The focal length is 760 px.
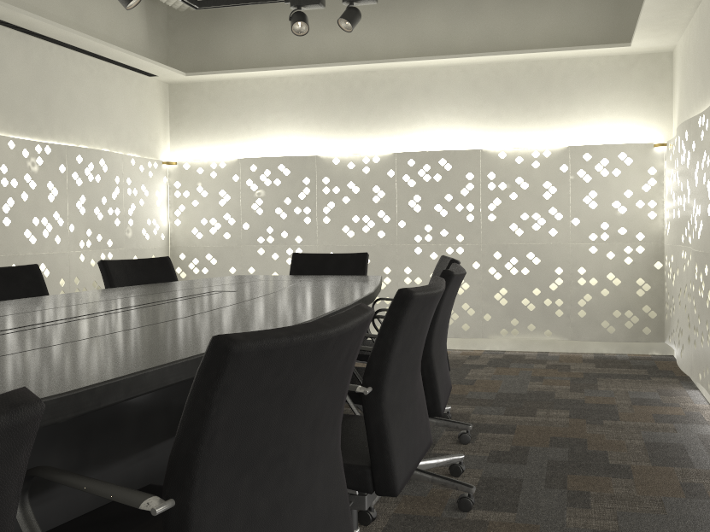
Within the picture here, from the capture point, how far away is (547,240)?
505cm

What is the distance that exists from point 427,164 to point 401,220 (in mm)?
446

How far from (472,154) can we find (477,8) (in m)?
1.04

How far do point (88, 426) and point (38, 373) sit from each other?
34cm

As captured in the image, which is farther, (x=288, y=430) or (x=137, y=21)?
(x=137, y=21)

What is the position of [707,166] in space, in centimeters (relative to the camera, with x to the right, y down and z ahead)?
(155, -44, 327)

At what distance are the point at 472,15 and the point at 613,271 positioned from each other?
2027 millimetres

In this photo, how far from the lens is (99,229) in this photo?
5.03 meters

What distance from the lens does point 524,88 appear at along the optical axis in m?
5.19

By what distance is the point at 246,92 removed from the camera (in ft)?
18.9

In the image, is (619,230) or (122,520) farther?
(619,230)

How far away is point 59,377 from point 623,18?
4765 millimetres

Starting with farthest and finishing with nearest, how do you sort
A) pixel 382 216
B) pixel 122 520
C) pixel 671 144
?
pixel 382 216 → pixel 671 144 → pixel 122 520

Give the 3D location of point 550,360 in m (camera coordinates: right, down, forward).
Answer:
(1.28, 0.62, 4.90)

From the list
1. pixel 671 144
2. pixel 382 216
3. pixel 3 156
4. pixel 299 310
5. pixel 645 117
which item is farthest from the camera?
pixel 382 216

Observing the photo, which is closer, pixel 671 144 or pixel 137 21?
pixel 671 144

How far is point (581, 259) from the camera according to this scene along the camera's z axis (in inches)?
197

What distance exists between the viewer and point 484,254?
5181 mm

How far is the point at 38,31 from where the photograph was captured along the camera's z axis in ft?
14.3

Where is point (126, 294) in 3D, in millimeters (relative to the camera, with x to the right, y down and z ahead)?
(-816, 100, 2751)

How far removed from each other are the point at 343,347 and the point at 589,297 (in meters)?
4.29

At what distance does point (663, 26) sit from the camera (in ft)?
14.1

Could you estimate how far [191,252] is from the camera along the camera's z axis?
5.79 m
